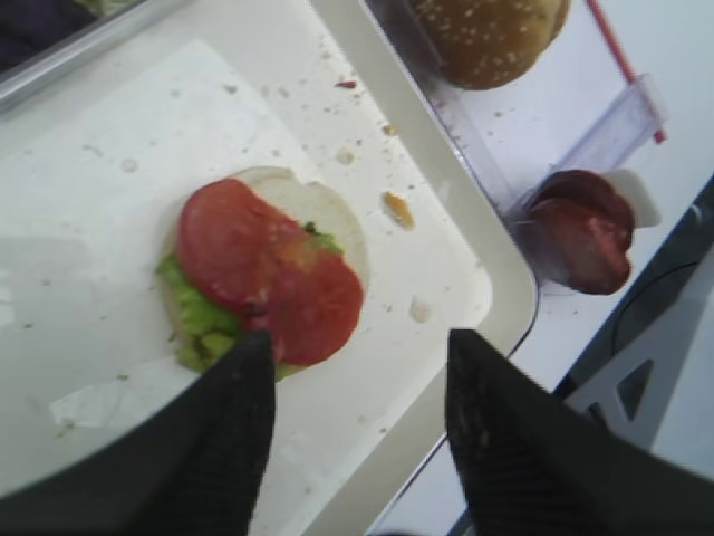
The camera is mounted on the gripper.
Compute the depth of the point at column 339, row 398 in camera coordinates. Answer: About 10.2 in
Need depth of the point at column 550, row 322 from the camera. Answer: About 13.2 in
What is the distance between the camera and the point at column 620, row 41? Answer: About 14.7 in
How much farther from the viewer is the point at column 498, row 233 than the point at column 51, row 125? Answer: About 3.2 in
The point at column 505, row 373 is how far from the camera? Answer: About 3.7 in
Camera-to-point at column 507, row 251 range? Answer: About 11.5 in
